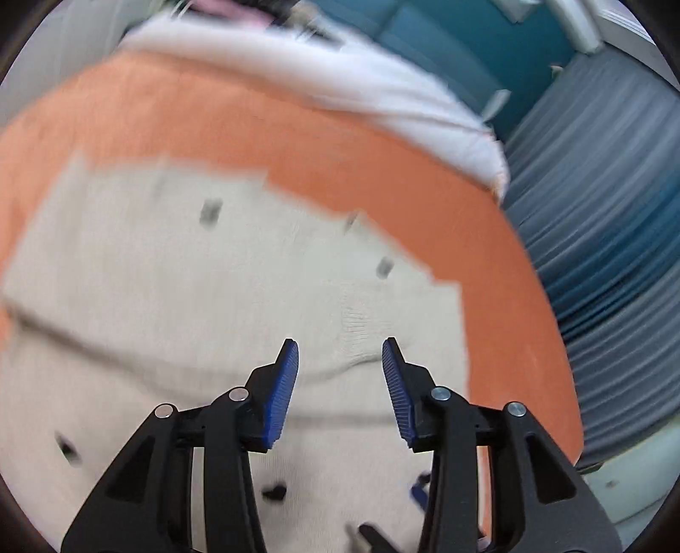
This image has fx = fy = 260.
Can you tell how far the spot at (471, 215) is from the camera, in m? About 0.778m
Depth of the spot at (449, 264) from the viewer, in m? About 0.484m
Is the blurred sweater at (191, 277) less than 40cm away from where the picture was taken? Yes
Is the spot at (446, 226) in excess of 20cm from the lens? Yes
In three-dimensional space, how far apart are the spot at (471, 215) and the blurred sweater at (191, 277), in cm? About 83.8cm
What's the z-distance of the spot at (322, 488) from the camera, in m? About 0.159m
